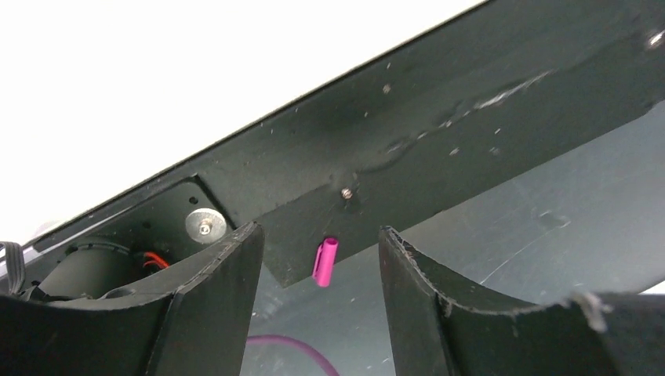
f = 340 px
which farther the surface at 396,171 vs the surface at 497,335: the surface at 396,171
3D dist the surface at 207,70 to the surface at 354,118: 10 centimeters
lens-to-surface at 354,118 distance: 24 centimeters
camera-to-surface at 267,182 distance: 25 centimeters
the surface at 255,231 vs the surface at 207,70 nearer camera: the surface at 255,231
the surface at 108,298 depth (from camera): 7 centimeters
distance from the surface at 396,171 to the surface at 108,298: 22 centimeters
